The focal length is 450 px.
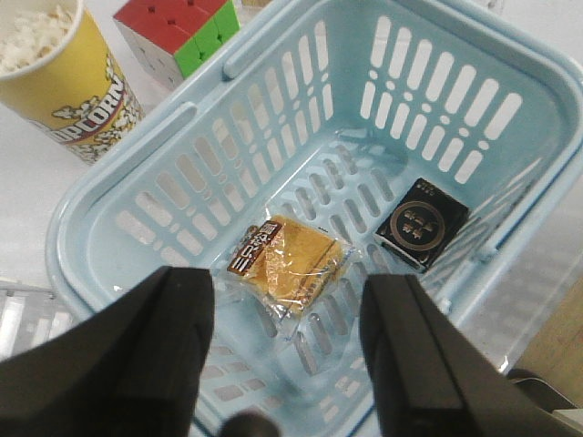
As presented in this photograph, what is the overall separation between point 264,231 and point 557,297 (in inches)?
10.80

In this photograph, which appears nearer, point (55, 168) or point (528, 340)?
point (528, 340)

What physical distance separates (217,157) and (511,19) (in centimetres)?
40.5

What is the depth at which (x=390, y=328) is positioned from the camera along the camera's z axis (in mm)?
90

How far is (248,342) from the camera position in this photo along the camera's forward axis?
16.13 inches

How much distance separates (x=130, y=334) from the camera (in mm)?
83

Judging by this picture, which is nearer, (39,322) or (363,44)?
(363,44)

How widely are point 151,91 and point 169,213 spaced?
0.774 feet

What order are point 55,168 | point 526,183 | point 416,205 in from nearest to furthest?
point 526,183 → point 416,205 → point 55,168

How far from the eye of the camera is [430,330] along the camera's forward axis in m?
0.090

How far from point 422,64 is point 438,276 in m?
0.167

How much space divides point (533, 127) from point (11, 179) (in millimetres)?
520

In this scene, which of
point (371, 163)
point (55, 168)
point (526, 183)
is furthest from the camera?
point (55, 168)

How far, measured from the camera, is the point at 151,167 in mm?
303

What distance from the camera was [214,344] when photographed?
37.3cm

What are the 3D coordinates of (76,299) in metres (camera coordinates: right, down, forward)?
(-0.121, 0.057, 0.254)

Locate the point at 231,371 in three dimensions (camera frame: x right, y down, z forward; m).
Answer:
(-0.044, 0.128, 0.330)

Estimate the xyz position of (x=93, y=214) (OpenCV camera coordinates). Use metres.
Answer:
(-0.128, 0.010, 0.289)

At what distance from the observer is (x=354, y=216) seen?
44.7 centimetres

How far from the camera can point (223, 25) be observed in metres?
0.470

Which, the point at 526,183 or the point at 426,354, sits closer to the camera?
the point at 426,354

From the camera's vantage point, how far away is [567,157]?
26.0 cm
